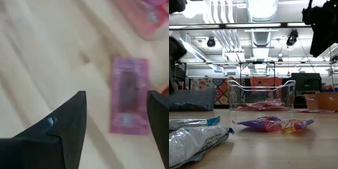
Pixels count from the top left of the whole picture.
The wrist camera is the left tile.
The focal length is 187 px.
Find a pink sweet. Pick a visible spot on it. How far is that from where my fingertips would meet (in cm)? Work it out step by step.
Where the fingertips would meet: pixel (122, 101), depth ≈ 10.9 cm
Pink sweet: pixel (129, 101), depth ≈ 27.0 cm
Ahead = object depth - fingertip depth = 27.0 - 10.9 = 16.1 cm
Right of the fingertips ≈ 2.6 cm
Down from the fingertips ≈ 2.8 cm
Straight-line distance = √(ahead² + right² + down²) = √(16.1² + 2.6² + 2.8²) = 16.5 cm
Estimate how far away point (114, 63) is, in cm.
28.2
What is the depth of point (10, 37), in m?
0.287
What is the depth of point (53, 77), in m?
0.277
